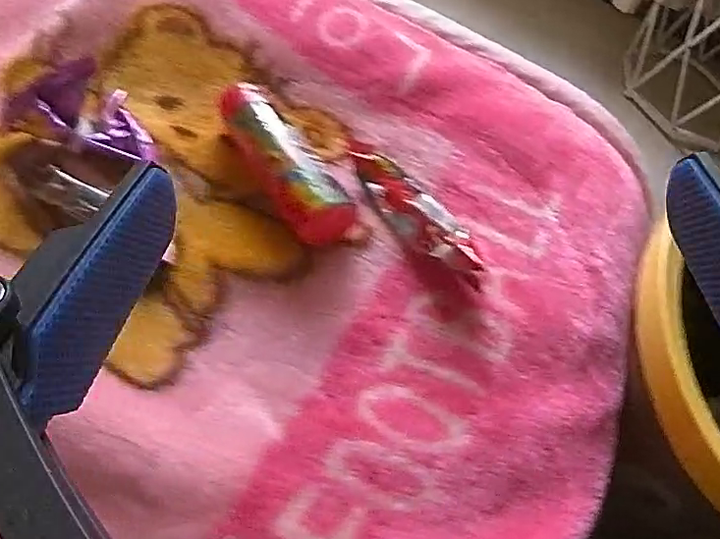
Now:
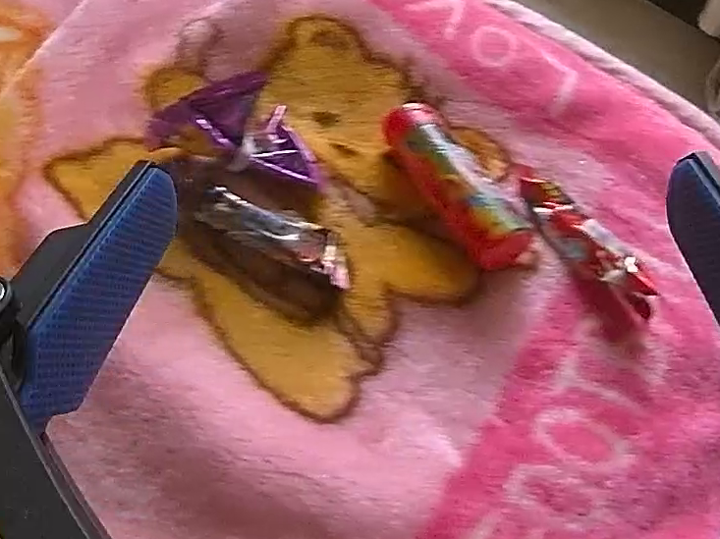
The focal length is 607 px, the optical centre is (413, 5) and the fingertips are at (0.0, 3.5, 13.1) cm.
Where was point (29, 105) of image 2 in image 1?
out of view
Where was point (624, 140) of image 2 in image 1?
[475, 116]
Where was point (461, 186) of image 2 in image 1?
[282, 162]
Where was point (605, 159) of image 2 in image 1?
[453, 135]
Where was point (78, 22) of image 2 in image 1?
out of view
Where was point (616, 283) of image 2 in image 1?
[448, 258]
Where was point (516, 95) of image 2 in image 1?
[362, 74]
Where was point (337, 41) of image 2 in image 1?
[183, 28]
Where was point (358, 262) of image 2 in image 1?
[186, 238]
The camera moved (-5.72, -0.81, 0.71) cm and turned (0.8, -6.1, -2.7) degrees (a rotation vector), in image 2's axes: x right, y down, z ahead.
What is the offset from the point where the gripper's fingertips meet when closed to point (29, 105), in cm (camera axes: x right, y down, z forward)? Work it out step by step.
Match in image 1: out of view, so can't triangulate
Estimated depth ≈ 23.4 cm
Right of the camera ≈ -17.5 cm
Down from the camera ≈ 4.6 cm
Offset = (right, down, depth) − fingertips = (-17.5, 4.6, 23.4) − (0.0, 3.5, 13.1) = (-17.5, 1.1, 10.3) cm
Is that point where the fingertips would close? no
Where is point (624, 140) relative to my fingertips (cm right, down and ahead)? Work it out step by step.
Match in image 1: (475, 116)
Lens distortion: too large to triangulate
Estimated depth ≈ 35.3 cm
Right of the camera ≈ 13.0 cm
Down from the camera ≈ 8.4 cm
Offset = (right, down, depth) − fingertips = (13.0, 8.4, 35.3) − (0.0, 3.5, 13.1) = (13.0, 4.9, 22.2) cm
Is that point where the fingertips would close? no
